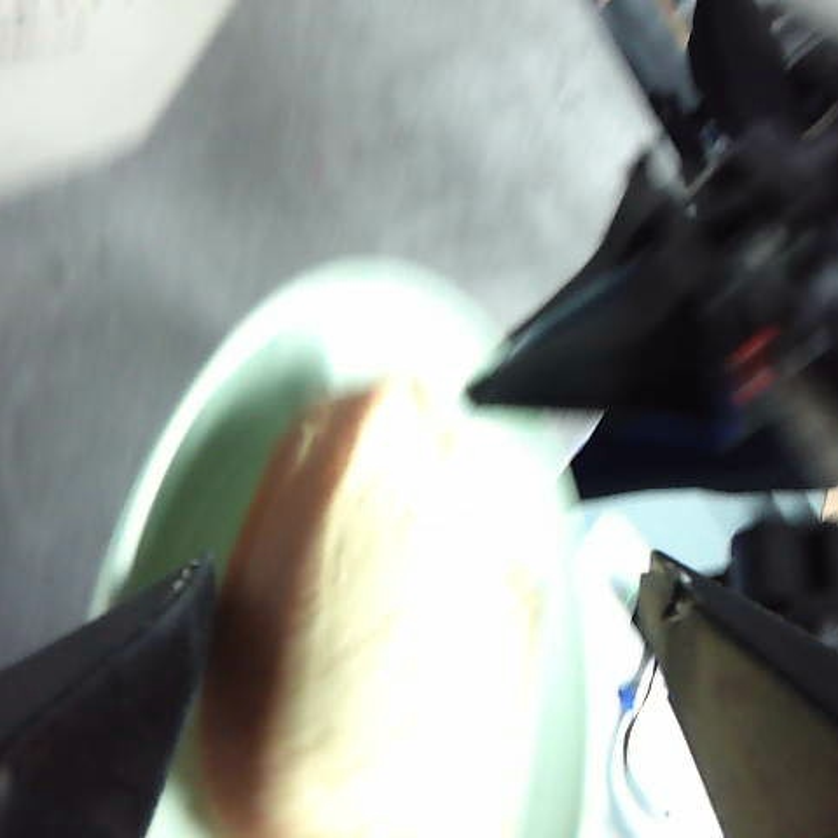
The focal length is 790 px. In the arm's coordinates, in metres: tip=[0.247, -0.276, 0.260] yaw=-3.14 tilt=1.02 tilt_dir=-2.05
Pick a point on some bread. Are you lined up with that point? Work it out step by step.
Bread: pixel (369, 707)
Going straight down, the gripper lands at: (358, 638)
Offset right in the picture: about 0.005 m
Offset up in the picture: about -0.011 m
Picture right, in the arm's axes = (cos(yaw), sin(yaw)) = (cos(-3.14), sin(-3.14)) = (-1.000, -0.002)
Picture up, in the arm's axes = (-sin(yaw), cos(yaw)) = (0.002, -1.000)
Move = offset right * picture right + offset up * picture up = 0.005 * (-1.000, -0.002) + (-0.011) * (0.002, -1.000) = (-0.005, 0.011) m
Goal = tip + move = (0.247, -0.276) + (-0.005, 0.011) = (0.242, -0.265) m
Length of the move = sqrt((-0.005)^2 + 0.011^2) = 0.012 m
Lined up (within 0.02 m)? 0.012 < 0.02, so yes
